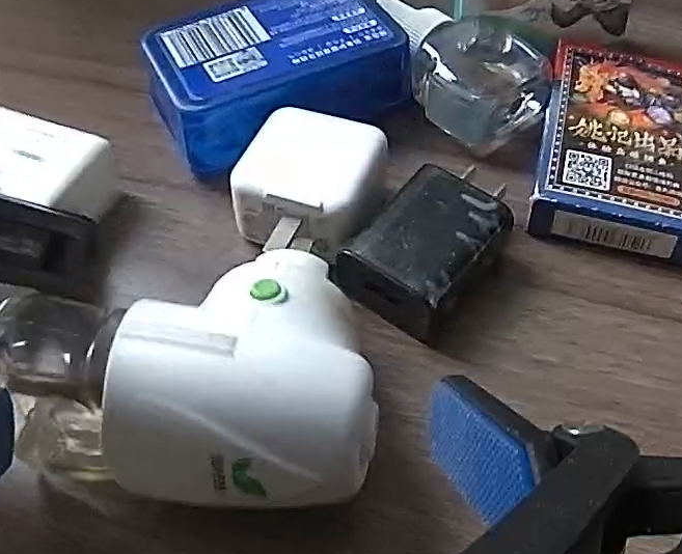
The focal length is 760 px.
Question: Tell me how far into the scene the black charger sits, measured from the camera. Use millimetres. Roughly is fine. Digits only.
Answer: 217

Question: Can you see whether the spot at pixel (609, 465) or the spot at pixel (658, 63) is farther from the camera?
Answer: spot at pixel (658, 63)

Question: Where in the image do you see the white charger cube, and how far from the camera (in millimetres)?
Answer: (309, 174), 228 mm

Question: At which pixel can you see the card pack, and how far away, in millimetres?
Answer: (621, 143), 247 mm

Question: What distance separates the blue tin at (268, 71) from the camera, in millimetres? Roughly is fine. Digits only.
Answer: 251

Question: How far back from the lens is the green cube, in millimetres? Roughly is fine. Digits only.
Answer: not in the image

